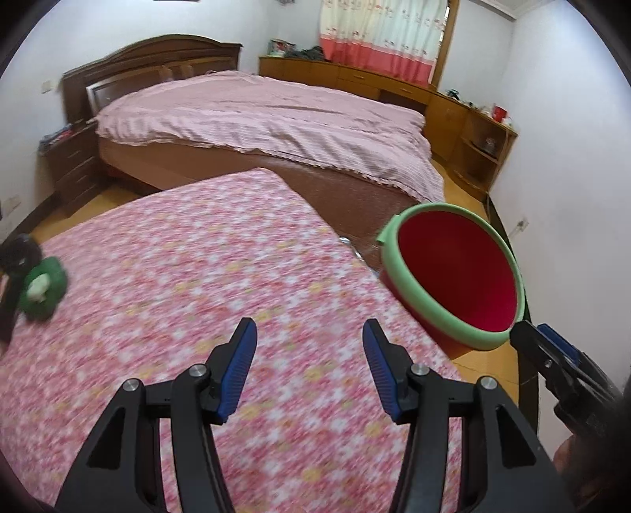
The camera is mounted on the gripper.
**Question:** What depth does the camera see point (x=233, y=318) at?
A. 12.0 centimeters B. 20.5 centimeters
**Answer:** B.

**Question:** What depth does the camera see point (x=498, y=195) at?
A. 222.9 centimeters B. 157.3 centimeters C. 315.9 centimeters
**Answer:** B.

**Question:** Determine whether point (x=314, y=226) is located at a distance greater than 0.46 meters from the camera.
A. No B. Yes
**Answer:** A.

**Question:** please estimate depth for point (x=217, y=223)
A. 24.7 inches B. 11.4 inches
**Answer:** B.

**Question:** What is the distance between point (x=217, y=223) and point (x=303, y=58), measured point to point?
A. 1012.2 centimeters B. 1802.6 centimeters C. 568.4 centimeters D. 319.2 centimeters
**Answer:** D.

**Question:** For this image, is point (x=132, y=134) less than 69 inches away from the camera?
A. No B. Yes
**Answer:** B.

